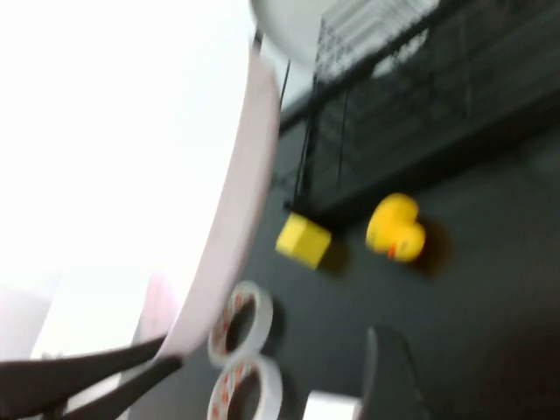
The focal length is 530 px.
Of the surface at x=534, y=405 and the surface at x=389, y=213, the one with the larger depth is the surface at x=389, y=213.
The photo places the surface at x=15, y=339 at a depth of 50 inches.
From the look of it, the surface at x=423, y=234 is 17 inches from the camera.
The z-distance from the camera to the surface at x=314, y=313 is 20 inches.
From where the picture was taken, the surface at x=453, y=384 is about 14 inches away.
From where the picture was taken, the surface at x=321, y=353 is about 19 inches away.
A string stretched from the surface at x=534, y=405 to the surface at x=321, y=353 would measure 8 inches.
